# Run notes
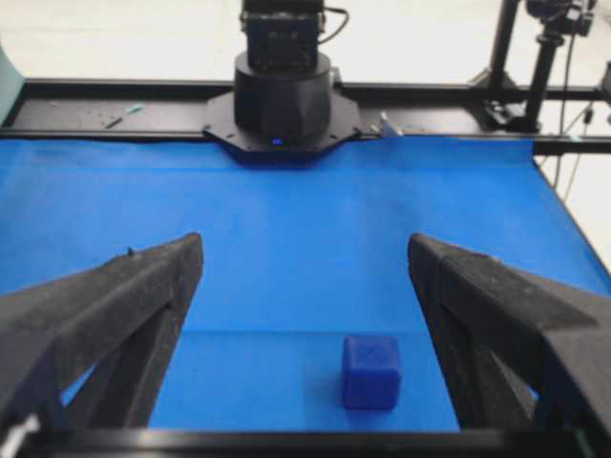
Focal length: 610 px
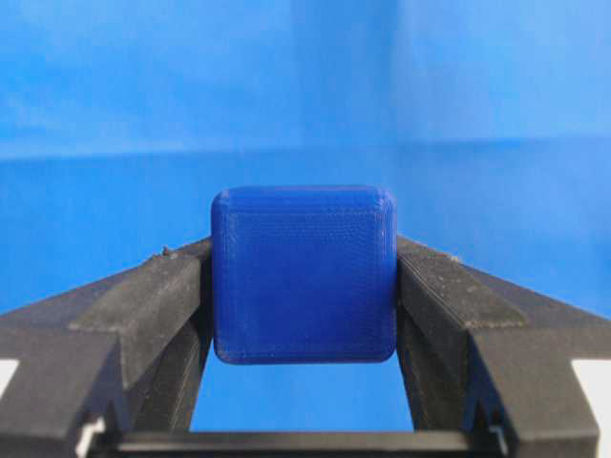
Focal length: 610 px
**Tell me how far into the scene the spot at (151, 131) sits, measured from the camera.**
I'd say 0.353 m.

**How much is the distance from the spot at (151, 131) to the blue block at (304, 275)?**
I get 0.241 m.

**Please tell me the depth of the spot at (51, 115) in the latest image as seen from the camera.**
Roughly 0.351 m from the viewpoint.

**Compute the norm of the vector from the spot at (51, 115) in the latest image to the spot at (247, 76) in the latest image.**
Close to 0.116 m.

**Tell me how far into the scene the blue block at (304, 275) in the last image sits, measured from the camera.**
The blue block at (304, 275) in the last image sits about 0.137 m away.

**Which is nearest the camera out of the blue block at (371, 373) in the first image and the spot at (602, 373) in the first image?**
The spot at (602, 373) in the first image is closest.

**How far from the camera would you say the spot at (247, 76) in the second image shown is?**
The camera is 0.357 m from the spot at (247, 76) in the second image shown.

